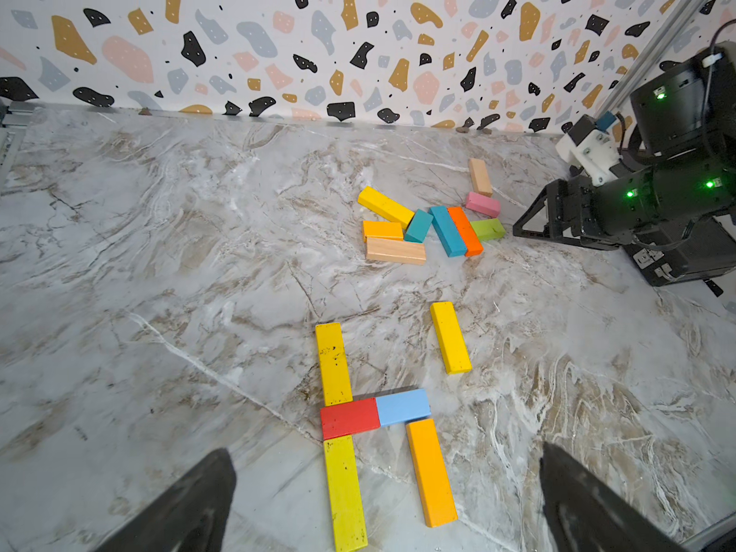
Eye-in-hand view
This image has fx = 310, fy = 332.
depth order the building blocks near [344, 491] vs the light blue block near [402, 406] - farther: The light blue block.
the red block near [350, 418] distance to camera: 322 mm.
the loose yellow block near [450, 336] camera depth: 394 mm.
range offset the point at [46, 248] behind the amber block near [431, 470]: 73 mm.
